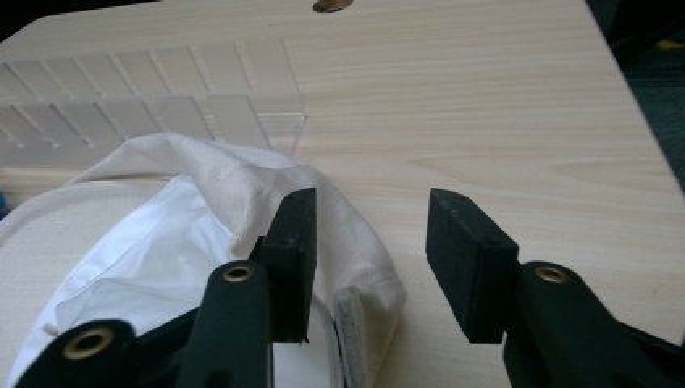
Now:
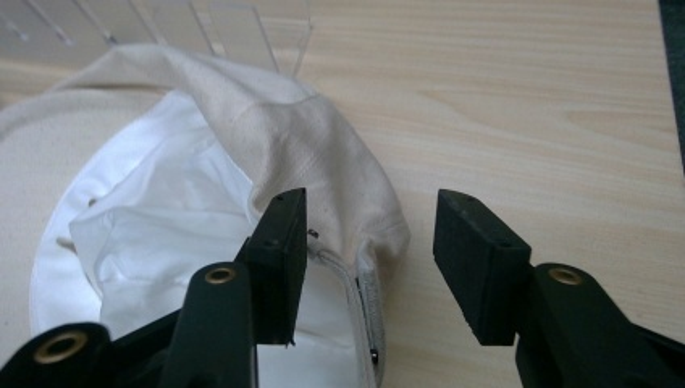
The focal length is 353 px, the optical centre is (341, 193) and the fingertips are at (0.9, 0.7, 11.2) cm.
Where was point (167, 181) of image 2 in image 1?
[161, 259]
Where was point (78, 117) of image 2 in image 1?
[88, 206]
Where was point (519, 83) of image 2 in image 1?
[504, 145]
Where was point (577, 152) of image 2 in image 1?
[573, 202]
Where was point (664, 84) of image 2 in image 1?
[645, 133]
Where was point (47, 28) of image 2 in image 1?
[76, 136]
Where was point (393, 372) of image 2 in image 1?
out of view
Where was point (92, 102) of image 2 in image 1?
[103, 191]
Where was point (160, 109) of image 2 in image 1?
[164, 194]
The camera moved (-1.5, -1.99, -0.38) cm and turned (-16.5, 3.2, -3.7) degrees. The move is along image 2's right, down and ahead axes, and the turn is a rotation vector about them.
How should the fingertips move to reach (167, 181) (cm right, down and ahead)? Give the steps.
Same point in image 1: (161, 259)
Lens distortion: small
Without the rotation = (161, 259) rotated by (16.5, -3.2, 3.7) degrees = (136, 144)
Shift in y = 144 - 181 = -37 px
Pixels from centre = 144 - 193 = -49 px
Depth = (focal length * move down - pixels from centre * move ahead) / shift = (353 * (-1.99) - (-49) * (-0.38)) / (-37) = (-702.47 - 18.62) / (-37) = -721.09 / (-37) = 19.5 cm
Right of the camera = (x - centre x) * depth / focal length = (167 - 341) * 19.5 / 353 = -9.6 cm
Down from the camera = (y - centre y) * depth / focal length = (181 - 193) * 19.5 / 353 = -0.7 cm
From the fingertips = (right, down, depth) - fingertips = (-9.6, -0.7, 19.5) - (0.9, 0.7, 11.2) = (-10.5, -1.4, 8.3) cm
Would the fingertips close on that exact spot? no
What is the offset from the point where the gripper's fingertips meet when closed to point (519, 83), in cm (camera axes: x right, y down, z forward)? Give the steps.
Same point in image 1: (504, 145)
Lens distortion: small
Without the rotation = (504, 145) rotated by (16.5, -3.2, 3.7) degrees = (499, 48)
Shift in y = 48 - 83 = -35 px
Pixels from centre = 48 - 193 = -145 px
Depth = (focal length * move down - pixels from centre * move ahead) / shift = (353 * (-1.99) - (-145) * (-0.38)) / (-35) = (-702.47 - 55.1) / (-35) = -757.57 / (-35) = 21.6 cm
Right of the camera = (x - centre x) * depth / focal length = (519 - 341) * 21.6 / 353 = 10.9 cm
Down from the camera = (y - centre y) * depth / focal length = (83 - 193) * 21.6 / 353 = -6.7 cm
From the fingertips = (right, down, depth) - fingertips = (10.9, -6.7, 21.6) - (0.9, 0.7, 11.2) = (10.0, -7.4, 10.4) cm
Would the fingertips close on that exact spot? no
